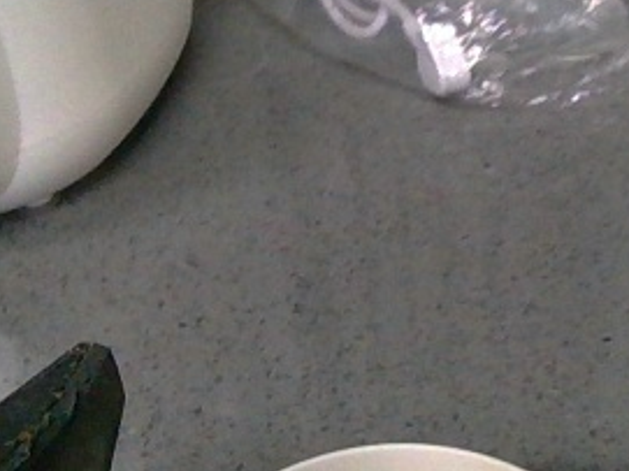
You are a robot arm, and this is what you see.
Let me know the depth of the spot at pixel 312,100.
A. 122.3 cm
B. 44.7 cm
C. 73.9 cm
B.

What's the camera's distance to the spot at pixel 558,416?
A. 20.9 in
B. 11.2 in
B.

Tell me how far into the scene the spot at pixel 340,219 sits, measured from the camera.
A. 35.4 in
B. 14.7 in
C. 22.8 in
B.

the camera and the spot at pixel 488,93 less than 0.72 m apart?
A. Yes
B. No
A.

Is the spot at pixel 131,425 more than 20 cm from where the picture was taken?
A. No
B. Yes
B.

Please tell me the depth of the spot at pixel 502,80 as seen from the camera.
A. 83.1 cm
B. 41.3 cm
B.

